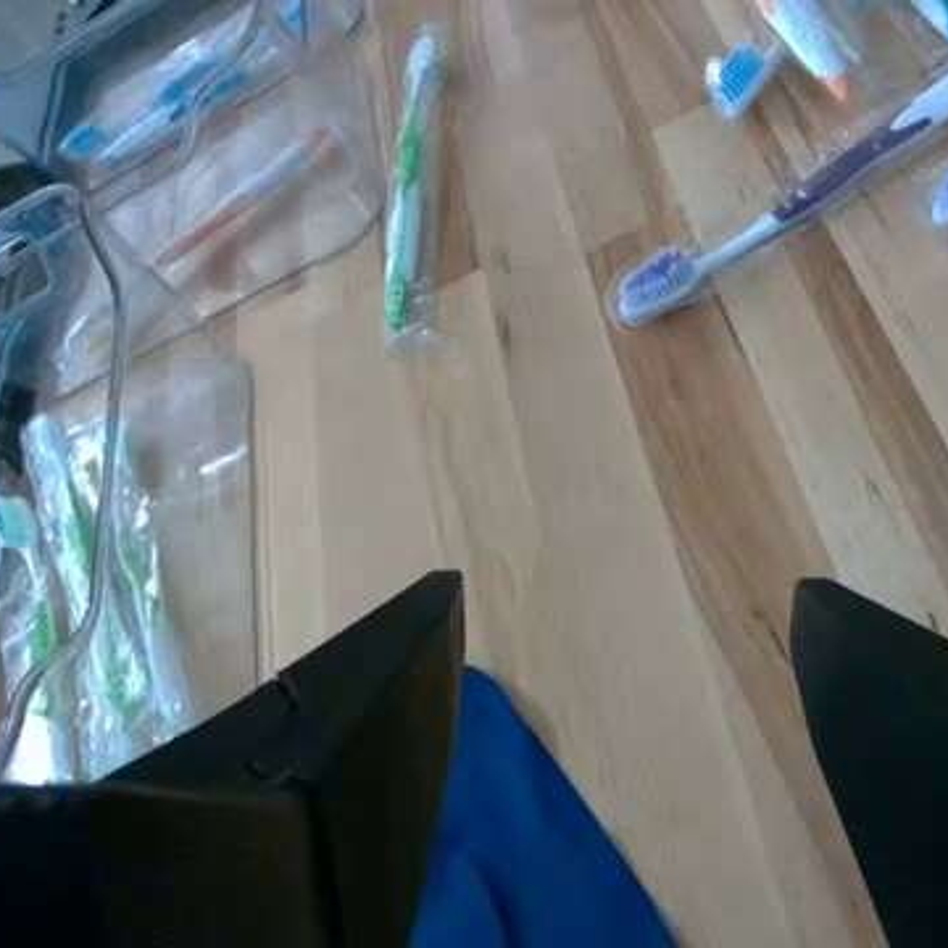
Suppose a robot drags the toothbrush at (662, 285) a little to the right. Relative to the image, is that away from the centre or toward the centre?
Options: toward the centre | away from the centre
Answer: away from the centre
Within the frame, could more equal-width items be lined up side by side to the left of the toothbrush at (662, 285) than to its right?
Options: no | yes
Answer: yes
